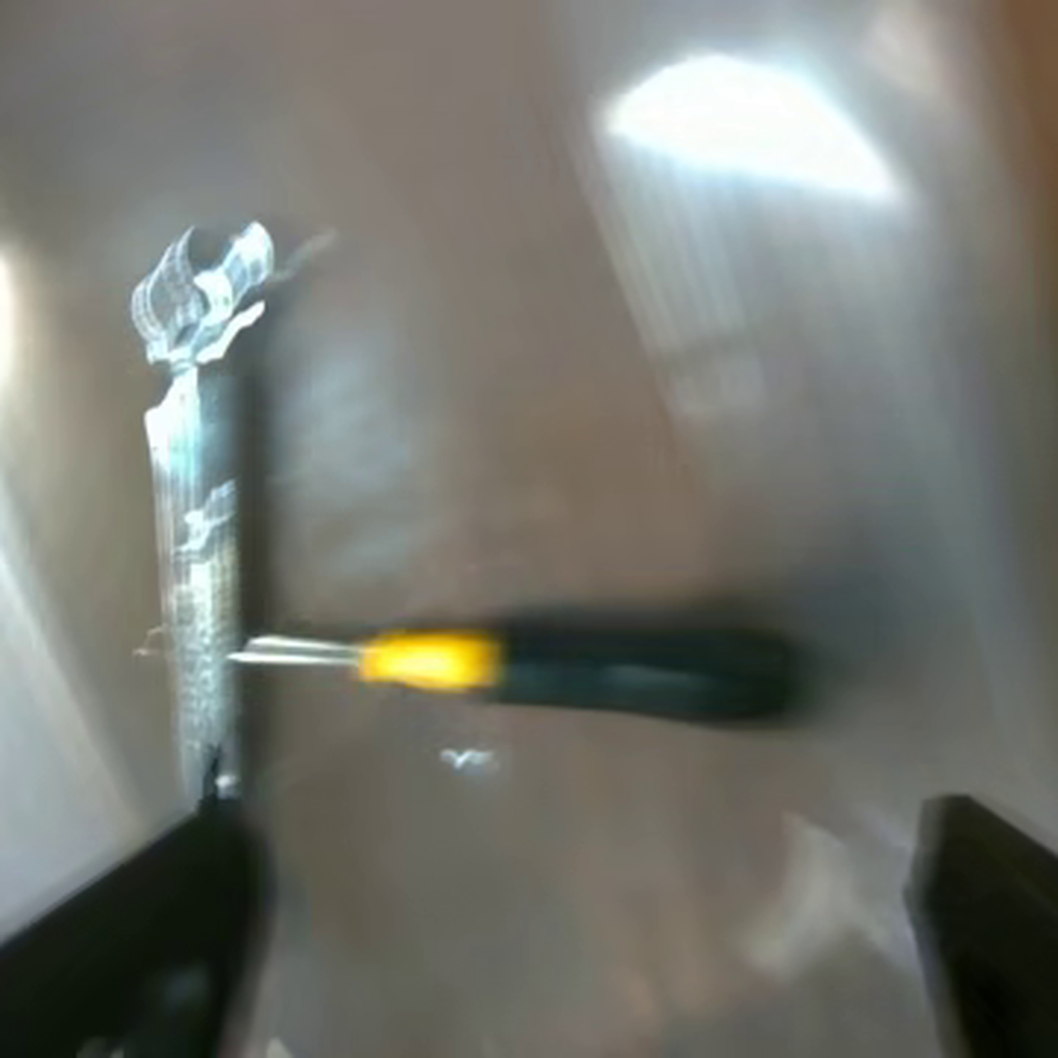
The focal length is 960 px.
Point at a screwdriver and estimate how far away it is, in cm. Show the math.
Pixel: (674, 674)
Opposite edges: (236, 662), (797, 678)
Apparent size = sqrt((797 - 236)^2 + (678 - 662)^2) = 561 px
Physical size ≈ 14.0 cm
Distance from the camera = focal length * physical size / apparent size = 960 * 14.0 / 561 = 24.0 cm
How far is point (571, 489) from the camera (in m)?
0.24
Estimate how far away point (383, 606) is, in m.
0.23
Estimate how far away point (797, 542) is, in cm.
24.8
